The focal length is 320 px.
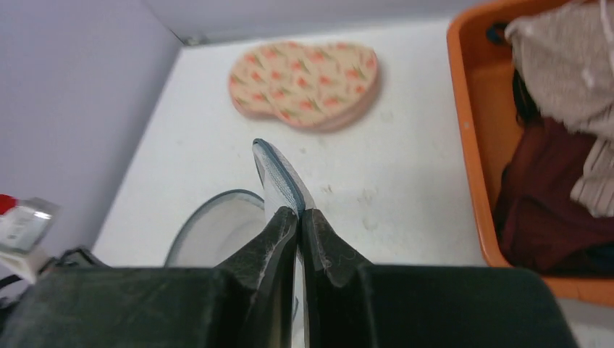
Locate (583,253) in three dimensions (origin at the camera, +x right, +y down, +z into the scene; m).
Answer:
(0.292, 0.083, 0.325)

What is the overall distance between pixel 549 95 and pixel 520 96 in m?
0.060

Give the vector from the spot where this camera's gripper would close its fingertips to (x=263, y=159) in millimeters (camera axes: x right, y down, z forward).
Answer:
(-17, -25, 9)

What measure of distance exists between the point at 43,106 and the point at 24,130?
58mm

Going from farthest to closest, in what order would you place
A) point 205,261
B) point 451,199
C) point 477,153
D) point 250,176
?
point 250,176 → point 451,199 → point 477,153 → point 205,261

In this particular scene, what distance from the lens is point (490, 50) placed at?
0.462 meters

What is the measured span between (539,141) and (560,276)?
0.501ft

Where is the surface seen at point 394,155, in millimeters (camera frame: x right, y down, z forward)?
(146, -29, 510)

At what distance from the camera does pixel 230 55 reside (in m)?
0.771

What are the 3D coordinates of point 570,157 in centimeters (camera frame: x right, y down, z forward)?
(30.3, -1.8, 35.3)

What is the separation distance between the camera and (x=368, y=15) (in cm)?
63.8

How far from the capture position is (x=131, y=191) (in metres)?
0.722

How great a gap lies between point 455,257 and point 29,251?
464mm

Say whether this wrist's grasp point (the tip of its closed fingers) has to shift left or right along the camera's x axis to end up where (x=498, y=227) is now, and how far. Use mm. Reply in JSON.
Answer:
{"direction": "right", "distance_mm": 231}

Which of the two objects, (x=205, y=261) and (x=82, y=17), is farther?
(x=82, y=17)

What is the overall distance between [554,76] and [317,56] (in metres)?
0.383

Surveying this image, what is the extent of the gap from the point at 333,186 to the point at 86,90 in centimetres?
59.3

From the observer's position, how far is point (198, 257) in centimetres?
29.0

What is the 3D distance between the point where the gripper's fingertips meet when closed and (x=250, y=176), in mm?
468

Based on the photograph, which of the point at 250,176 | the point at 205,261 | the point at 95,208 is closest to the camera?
the point at 205,261

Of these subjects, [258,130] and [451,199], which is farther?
[258,130]

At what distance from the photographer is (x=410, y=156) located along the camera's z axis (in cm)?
49.9

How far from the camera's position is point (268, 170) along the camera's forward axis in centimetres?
15.8

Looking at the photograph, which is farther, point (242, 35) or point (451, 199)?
point (242, 35)

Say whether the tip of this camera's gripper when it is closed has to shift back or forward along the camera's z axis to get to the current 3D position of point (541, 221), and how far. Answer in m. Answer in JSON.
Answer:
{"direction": "forward", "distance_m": 0.197}

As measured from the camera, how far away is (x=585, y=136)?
35.0 cm

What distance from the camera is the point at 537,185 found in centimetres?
36.0
